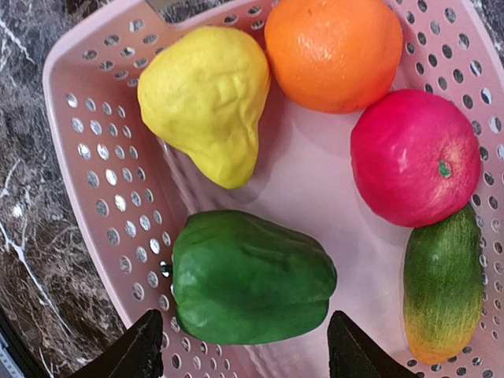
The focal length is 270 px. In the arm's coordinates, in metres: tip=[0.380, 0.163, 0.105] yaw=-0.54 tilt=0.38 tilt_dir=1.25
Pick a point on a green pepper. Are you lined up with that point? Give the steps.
Green pepper: at (254, 281)
Spot straight below the gripper: (250, 297)
Error right in the image ≈ 0.001 m
Error up in the image ≈ 0.008 m
Image right, in the arm's axes = (cos(yaw), sin(yaw)) = (cos(-0.54), sin(-0.54)) = (0.858, -0.514)
Image up, in the arm's axes = (-sin(yaw), cos(yaw)) = (0.514, 0.858)
Move = error right × image right + error up × image up = 0.001 × (0.858, -0.514) + 0.008 × (0.514, 0.858) = (0.005, 0.006) m
Target = tip + move = (0.380, 0.163) + (0.005, 0.006) = (0.385, 0.169) m
Length of the move = √(0.005² + 0.006²) = 0.008 m
Lined up (within 0.02 m)? 0.008 < 0.02, so yes
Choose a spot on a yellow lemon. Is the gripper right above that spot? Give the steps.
Yellow lemon: at (203, 90)
Spot straight below the gripper: (250, 297)
Error right in the image ≈ -0.020 m
Error up in the image ≈ 0.094 m
Image right, in the arm's axes = (cos(yaw), sin(yaw)) = (cos(-0.54), sin(-0.54)) = (0.858, -0.514)
Image up, in the arm's axes = (-sin(yaw), cos(yaw)) = (0.514, 0.858)
Move = error right × image right + error up × image up = -0.020 × (0.858, -0.514) + 0.094 × (0.514, 0.858) = (0.031, 0.091) m
Target = tip + move = (0.380, 0.163) + (0.031, 0.091) = (0.411, 0.254) m
Length of the move = √(0.031² + 0.091²) = 0.096 m
Lined up (within 0.02 m)? 0.096 ≥ 0.02, so no
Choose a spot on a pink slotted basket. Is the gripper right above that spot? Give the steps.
Pink slotted basket: at (134, 188)
Spot straight below the gripper: (250, 297)
Error right in the image ≈ -0.071 m
Error up in the image ≈ 0.049 m
Image right, in the arm's axes = (cos(yaw), sin(yaw)) = (cos(-0.54), sin(-0.54)) = (0.858, -0.514)
Image up, in the arm's axes = (-sin(yaw), cos(yaw)) = (0.514, 0.858)
Move = error right × image right + error up × image up = -0.071 × (0.858, -0.514) + 0.049 × (0.514, 0.858) = (-0.036, 0.079) m
Target = tip + move = (0.380, 0.163) + (-0.036, 0.079) = (0.344, 0.242) m
Length of the move = √((-0.036)² + 0.079²) = 0.087 m
Lined up (within 0.02 m)? 0.087 ≥ 0.02, so no
